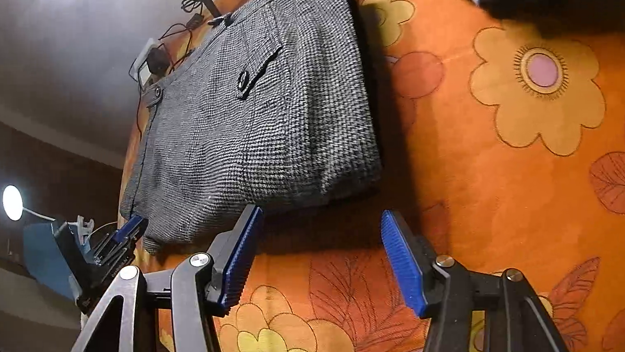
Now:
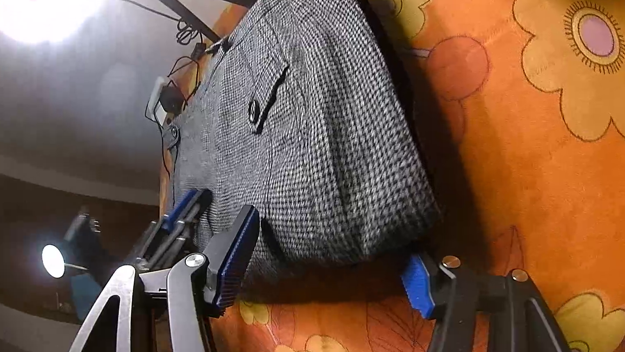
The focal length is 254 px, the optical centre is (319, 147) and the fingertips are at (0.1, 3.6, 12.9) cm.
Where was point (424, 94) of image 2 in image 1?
[386, 90]
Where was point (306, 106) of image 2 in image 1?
[291, 80]
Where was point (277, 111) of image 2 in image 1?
[265, 82]
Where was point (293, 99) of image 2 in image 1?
[281, 73]
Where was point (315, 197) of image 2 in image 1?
[290, 146]
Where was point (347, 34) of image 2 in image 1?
[336, 32]
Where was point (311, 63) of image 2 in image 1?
[302, 48]
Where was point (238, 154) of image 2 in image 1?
[221, 116]
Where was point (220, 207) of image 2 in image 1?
[195, 160]
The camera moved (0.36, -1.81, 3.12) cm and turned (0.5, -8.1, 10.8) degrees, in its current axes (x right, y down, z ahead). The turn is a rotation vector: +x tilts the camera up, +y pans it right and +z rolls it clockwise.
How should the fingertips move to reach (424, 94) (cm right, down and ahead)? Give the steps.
In image 1: (386, 90)
Lens distortion: small
With the camera's turn undone = (386, 90) rotated by (-0.5, 8.1, -10.8) degrees = (413, 74)
Shift in y = 74 - 94 = -20 px
Pixels from centre = 74 - 147 = -73 px
Depth = (focal length × move down - pixels from centre × move ahead) / shift = (254 × (-1.81) - (-73) × 3.12) / (-20) = (-459.74 - (-227.76)) / (-20) = -231.98 / (-20) = 11.6 cm
Right of the camera ≈ 5.2 cm
Down from the camera ≈ -2.6 cm
Offset = (right, down, depth) - fingertips = (5.2, -2.6, 11.6) - (0.1, 3.6, 12.9) = (5.1, -6.2, -1.3) cm
Would closing now pinch that exact spot? no
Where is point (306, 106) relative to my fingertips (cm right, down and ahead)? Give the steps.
In image 1: (291, 80)
Lens distortion: small
With the camera's turn undone = (291, 80) rotated by (-0.5, 8.1, -10.8) degrees = (315, 86)
Shift in y = 86 - 106 = -20 px
Pixels from centre = 86 - 147 = -61 px
Depth = (focal length × move down - pixels from centre × move ahead) / shift = (254 × (-1.81) - (-61) × 3.12) / (-20) = (-459.74 - (-190.32)) / (-20) = -269.42 / (-20) = 13.5 cm
Right of the camera = (x - centre x) × depth / focal length = (306 - 319) × 13.5 / 254 = -0.7 cm
Down from the camera = (y - centre y) × depth / focal length = (106 - 147) × 13.5 / 254 = -2.2 cm
Offset = (right, down, depth) - fingertips = (-0.7, -2.2, 13.5) - (0.1, 3.6, 12.9) = (-0.8, -5.8, 0.6) cm
Would closing now pinch that exact spot? no
